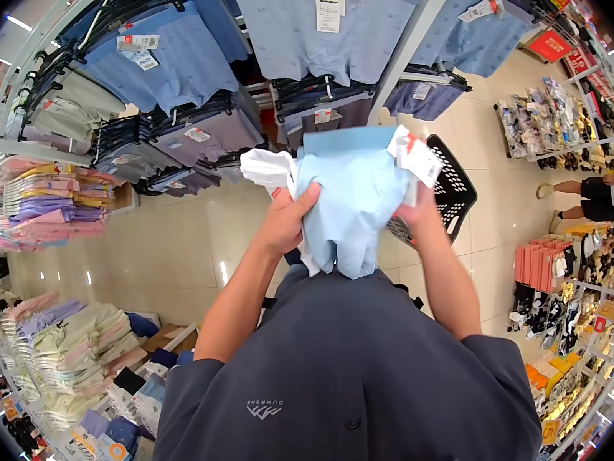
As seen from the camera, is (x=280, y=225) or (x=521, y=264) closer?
(x=280, y=225)

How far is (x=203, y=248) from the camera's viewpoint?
145.8cm

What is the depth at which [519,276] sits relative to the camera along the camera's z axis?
1.30 metres

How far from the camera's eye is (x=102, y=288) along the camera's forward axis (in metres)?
1.26

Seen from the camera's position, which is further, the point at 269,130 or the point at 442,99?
the point at 269,130

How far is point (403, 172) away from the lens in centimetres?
29.8

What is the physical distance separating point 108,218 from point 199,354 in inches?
45.43

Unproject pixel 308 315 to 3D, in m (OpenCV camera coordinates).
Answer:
(0.002, 0.116, 0.310)

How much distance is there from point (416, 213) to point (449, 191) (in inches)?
36.62

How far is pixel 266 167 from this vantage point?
330mm

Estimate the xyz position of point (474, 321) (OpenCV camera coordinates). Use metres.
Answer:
(0.273, 0.148, 0.293)

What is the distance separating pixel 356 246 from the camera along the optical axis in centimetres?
33.8

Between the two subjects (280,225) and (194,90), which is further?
(194,90)

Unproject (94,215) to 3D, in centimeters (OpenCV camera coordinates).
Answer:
(-116.7, -7.7, 90.4)

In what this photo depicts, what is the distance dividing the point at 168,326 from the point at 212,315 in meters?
1.53

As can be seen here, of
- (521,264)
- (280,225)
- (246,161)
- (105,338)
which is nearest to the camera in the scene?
(280,225)

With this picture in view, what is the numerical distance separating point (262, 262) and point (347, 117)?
1.788ft

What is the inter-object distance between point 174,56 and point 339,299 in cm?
56.6

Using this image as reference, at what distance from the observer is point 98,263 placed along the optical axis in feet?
4.09

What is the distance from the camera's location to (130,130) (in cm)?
57.0

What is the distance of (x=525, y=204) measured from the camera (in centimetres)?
127.0

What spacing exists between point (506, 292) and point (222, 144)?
215.2 cm

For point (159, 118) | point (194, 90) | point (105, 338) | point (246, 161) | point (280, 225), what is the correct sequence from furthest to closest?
point (105, 338) → point (159, 118) → point (194, 90) → point (246, 161) → point (280, 225)
